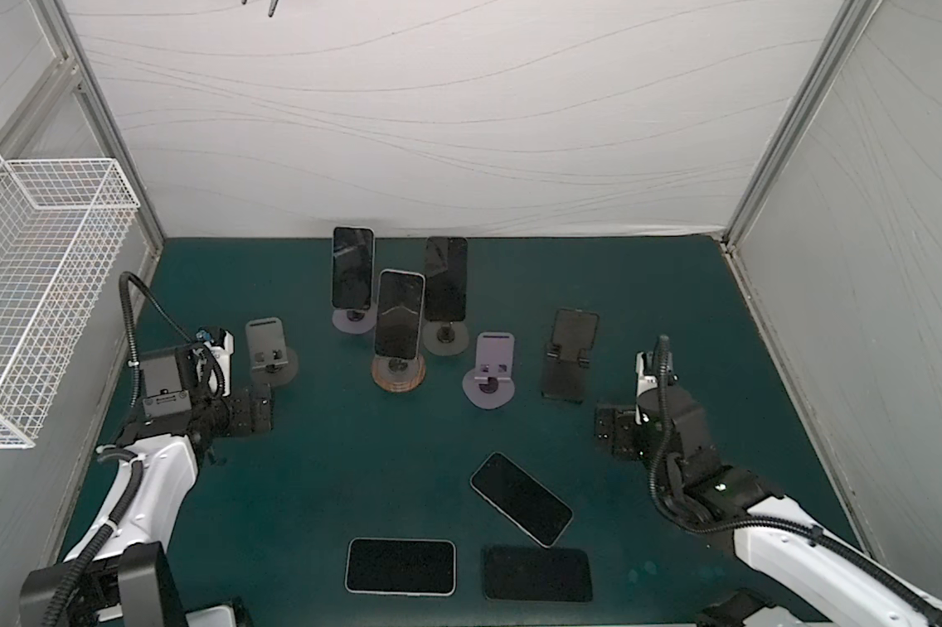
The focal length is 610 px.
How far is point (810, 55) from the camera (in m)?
0.984
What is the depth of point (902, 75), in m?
0.859
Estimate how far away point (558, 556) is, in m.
0.845
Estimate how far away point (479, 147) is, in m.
1.119
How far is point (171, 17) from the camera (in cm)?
92.3
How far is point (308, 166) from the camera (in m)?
1.130
